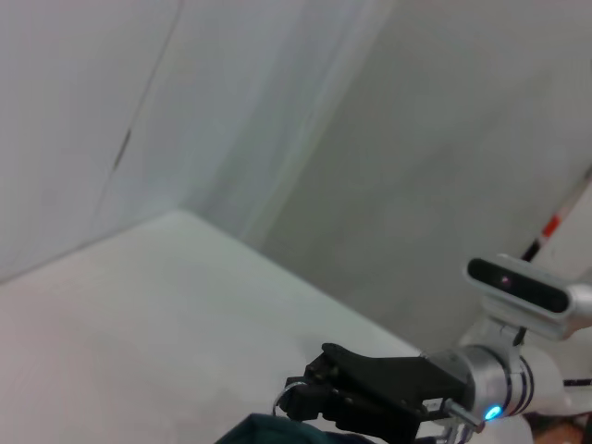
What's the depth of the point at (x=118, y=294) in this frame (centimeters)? 58.1
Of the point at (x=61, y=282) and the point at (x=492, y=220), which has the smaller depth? point at (x=61, y=282)
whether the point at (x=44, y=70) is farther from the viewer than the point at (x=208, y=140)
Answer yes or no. No
